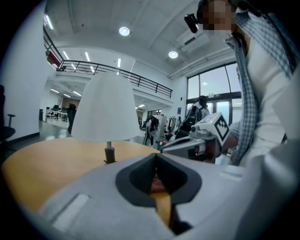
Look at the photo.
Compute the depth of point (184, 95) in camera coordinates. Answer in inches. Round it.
Approximately 150 in.

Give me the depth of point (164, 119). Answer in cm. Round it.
Looks like 477 cm.

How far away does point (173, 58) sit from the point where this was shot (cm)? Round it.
It's about 347 cm away.

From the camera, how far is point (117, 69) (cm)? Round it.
308 cm or so.

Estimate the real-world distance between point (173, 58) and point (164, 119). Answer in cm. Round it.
roughly 395 cm

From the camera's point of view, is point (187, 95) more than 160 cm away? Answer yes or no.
yes

